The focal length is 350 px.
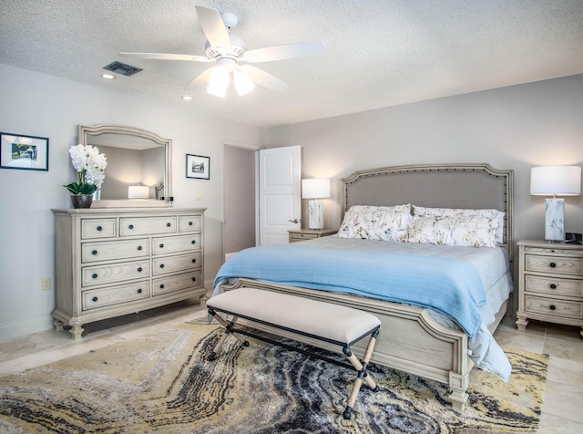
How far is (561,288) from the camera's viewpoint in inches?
121

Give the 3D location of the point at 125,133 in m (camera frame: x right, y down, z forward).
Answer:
(-1.83, -0.92, 3.86)

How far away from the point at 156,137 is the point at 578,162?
4.42m

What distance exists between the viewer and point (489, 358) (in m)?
1.96

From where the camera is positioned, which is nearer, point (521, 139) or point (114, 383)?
point (114, 383)

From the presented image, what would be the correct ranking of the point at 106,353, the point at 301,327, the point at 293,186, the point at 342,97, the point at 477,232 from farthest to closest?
the point at 293,186, the point at 342,97, the point at 477,232, the point at 106,353, the point at 301,327

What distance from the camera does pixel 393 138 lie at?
4449mm

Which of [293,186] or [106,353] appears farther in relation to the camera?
[293,186]

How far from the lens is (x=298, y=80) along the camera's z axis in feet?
11.4

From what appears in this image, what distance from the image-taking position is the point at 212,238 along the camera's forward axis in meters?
4.84

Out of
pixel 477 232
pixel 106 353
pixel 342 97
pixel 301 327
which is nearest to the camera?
pixel 301 327

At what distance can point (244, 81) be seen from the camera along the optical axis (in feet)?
8.41

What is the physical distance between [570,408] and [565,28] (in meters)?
2.46

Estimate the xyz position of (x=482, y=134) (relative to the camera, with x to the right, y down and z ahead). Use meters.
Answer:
(2.08, -0.90, 3.82)

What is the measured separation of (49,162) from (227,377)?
263cm

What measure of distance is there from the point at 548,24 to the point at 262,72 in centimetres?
198

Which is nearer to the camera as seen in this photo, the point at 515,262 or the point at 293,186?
the point at 515,262

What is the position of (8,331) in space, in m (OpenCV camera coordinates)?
(-2.50, 1.01, 3.10)

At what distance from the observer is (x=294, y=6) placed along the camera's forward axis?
2.17 metres

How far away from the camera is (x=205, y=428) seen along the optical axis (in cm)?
179

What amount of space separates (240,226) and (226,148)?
63.7 inches

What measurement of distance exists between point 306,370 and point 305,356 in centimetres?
23

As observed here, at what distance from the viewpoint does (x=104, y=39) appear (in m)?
2.58
